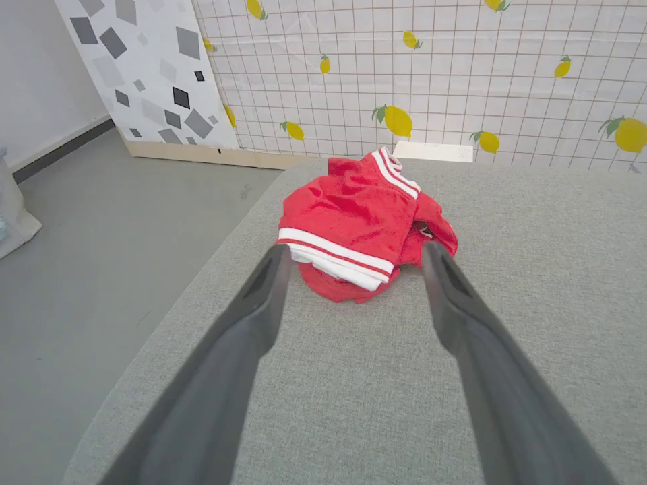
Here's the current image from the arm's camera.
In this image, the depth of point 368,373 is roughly 249 mm.
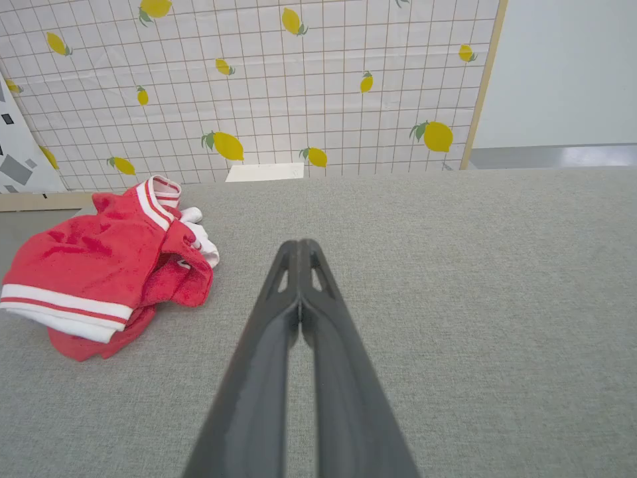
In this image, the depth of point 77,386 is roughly 213 mm.
